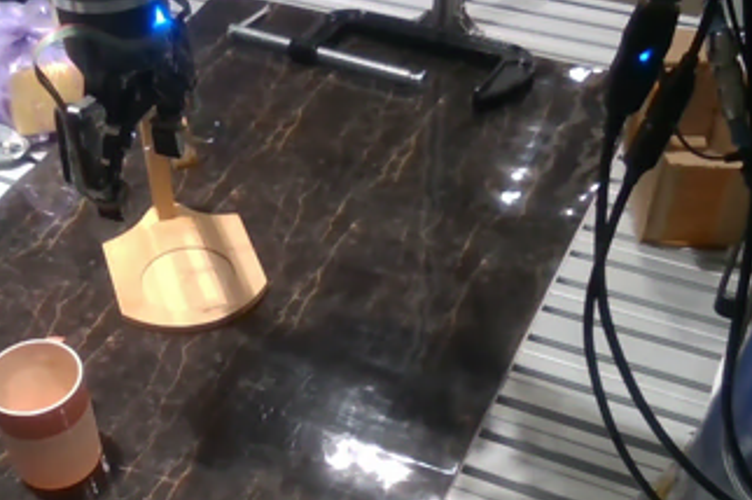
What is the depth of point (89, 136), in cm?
72.6
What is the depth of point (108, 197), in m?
0.78
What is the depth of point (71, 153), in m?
0.74
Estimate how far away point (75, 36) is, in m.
0.71
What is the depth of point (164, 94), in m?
0.79
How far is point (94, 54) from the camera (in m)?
0.71
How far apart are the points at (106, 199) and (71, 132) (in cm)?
6.7
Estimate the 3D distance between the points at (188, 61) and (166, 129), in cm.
5.6
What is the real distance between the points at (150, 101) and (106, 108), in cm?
5.5
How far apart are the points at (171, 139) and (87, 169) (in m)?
0.12
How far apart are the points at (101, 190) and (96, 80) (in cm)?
8.0
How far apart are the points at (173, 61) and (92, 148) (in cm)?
12.4
